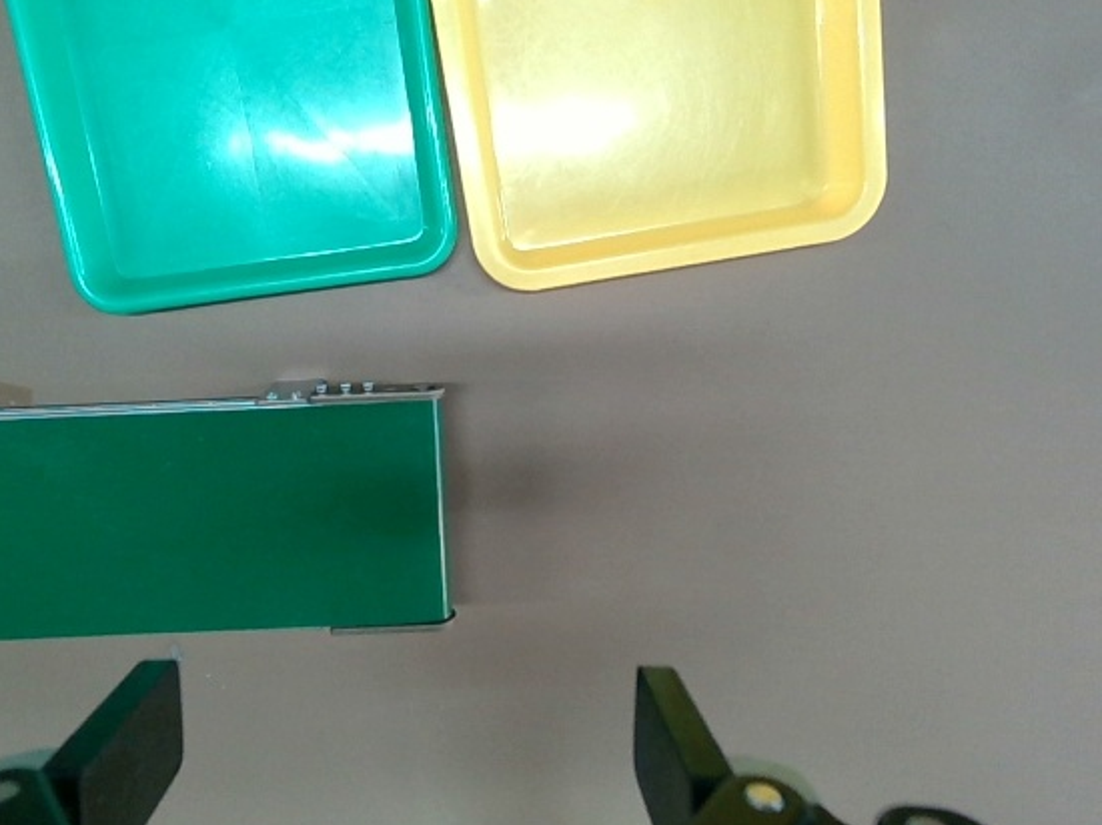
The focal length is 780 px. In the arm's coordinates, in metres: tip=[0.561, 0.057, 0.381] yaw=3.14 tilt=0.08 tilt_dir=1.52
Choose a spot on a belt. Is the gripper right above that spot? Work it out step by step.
Belt: pixel (121, 521)
Spot straight below the gripper: (445, 400)
Offset right in the image ≈ -0.205 m
Offset up in the image ≈ -0.074 m
Image right, in the arm's axes = (cos(yaw), sin(yaw)) = (cos(3.14), sin(3.14)) = (-1.000, 0.002)
Image up, in the arm's axes = (-sin(yaw), cos(yaw)) = (-0.002, -1.000)
Move = offset right × image right + offset up × image up = -0.205 × (-1.000, 0.002) + (-0.074) × (-0.002, -1.000) = (0.205, 0.074) m
Goal = tip + move = (0.561, 0.057) + (0.205, 0.074) = (0.766, 0.131) m
Length of the move = √(0.205² + 0.074²) = 0.218 m
Lined up (within 0.02 m)? 0.218 ≥ 0.02, so no
